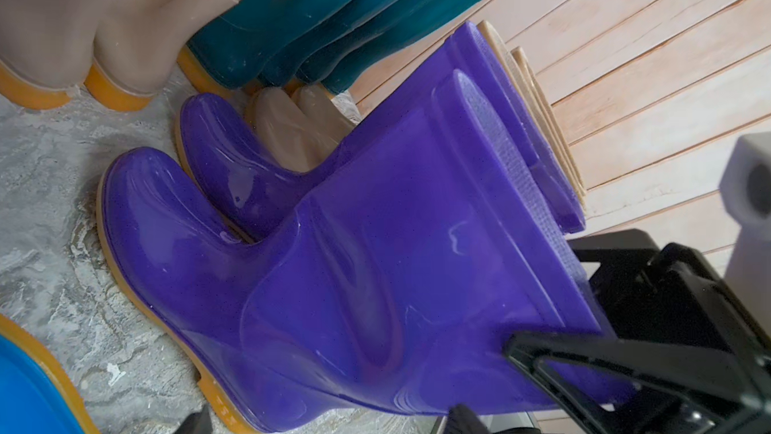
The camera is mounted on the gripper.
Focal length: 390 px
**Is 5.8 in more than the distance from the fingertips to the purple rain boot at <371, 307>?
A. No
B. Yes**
B. Yes

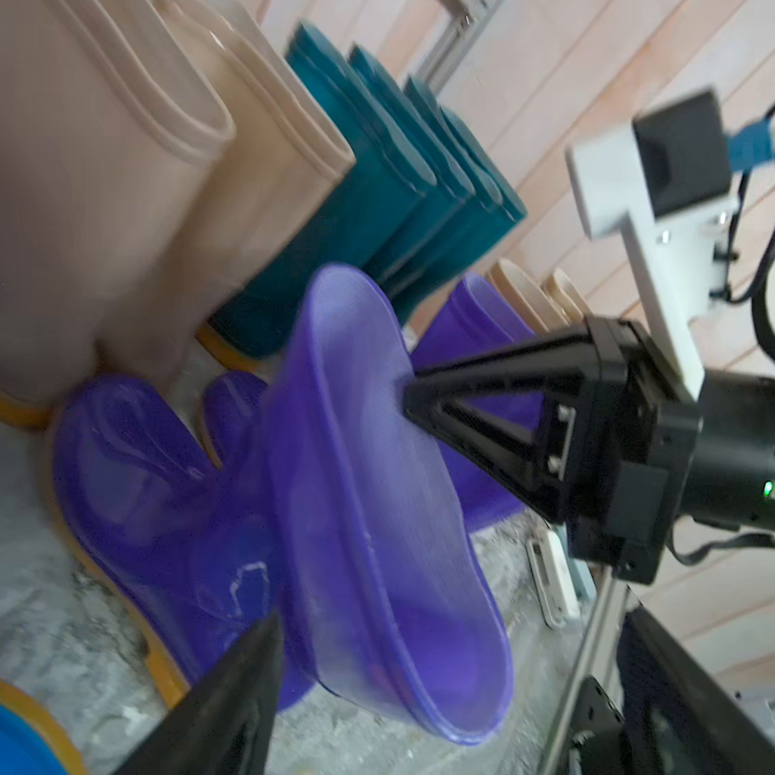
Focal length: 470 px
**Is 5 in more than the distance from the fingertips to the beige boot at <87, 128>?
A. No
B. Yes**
A. No

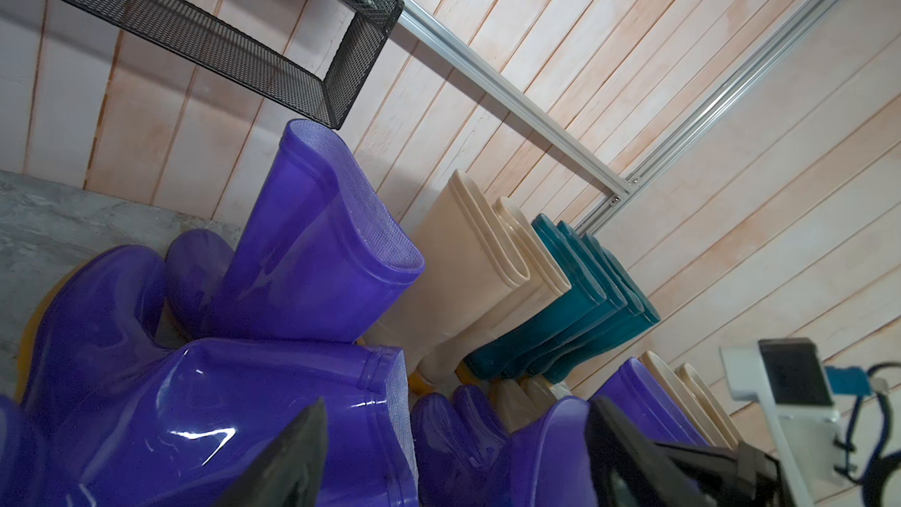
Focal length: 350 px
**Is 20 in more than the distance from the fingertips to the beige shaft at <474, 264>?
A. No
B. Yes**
B. Yes

